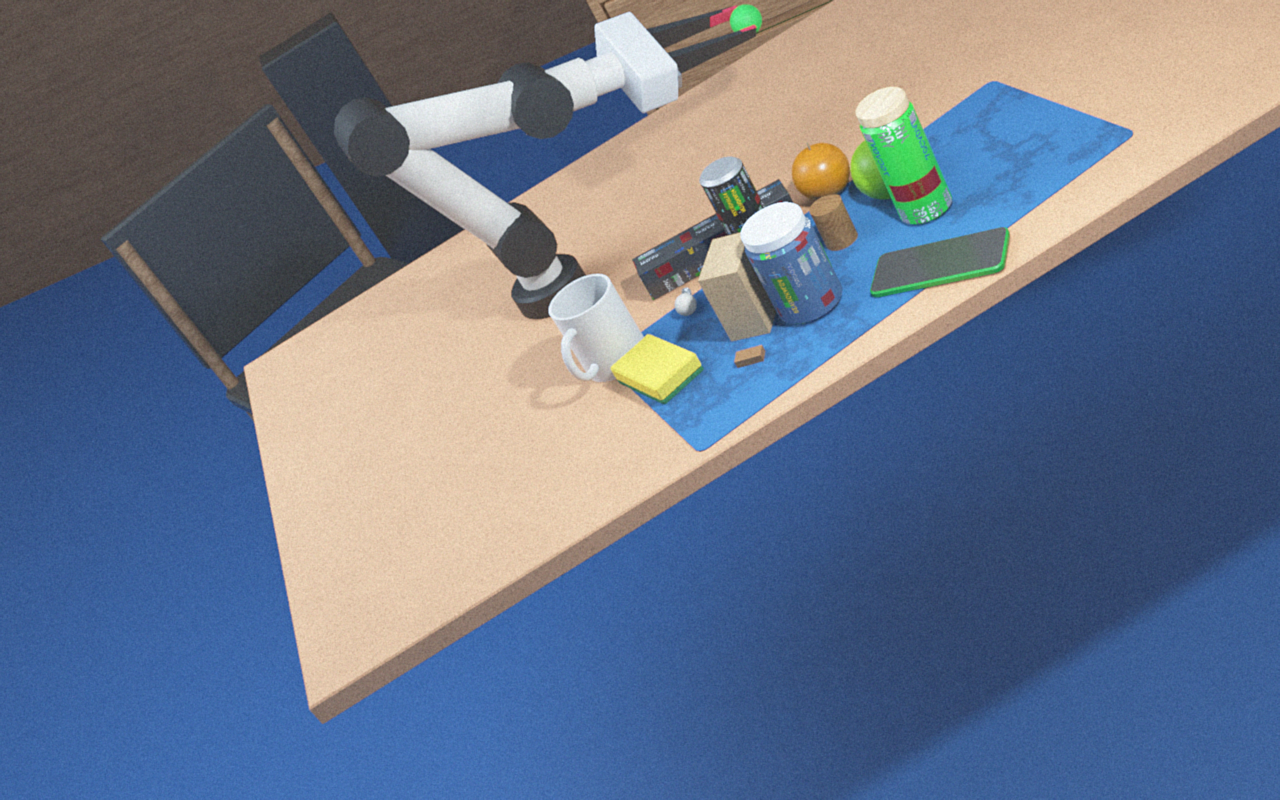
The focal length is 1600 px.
Prompt: distance camera the jar located at x=903, y=156
Measure in meters. A rough figure will do.
Response: 1.7

Prompt: Which has the larger distance to the camera, the mug located at x=593, y=327 or the surface at x=810, y=436?
Response: surface at x=810, y=436

Prompt: Measure the jar located at x=903, y=156 to the sponge located at x=657, y=369, straight line. Measure in meters. A rough figure will do.
Response: 0.4

Prompt: Range to the surface at x=866, y=100 (meters)? A rough figure will do.
Response: 1.7

Prompt: Is the sponge located at x=657, y=369 less than 1.2 meters from the camera?
Response: Nope

Prompt: How far are the surface at x=159, y=688 and the bulb located at x=685, y=303 from each other (meters)? A rough figure will do.
Response: 2.0

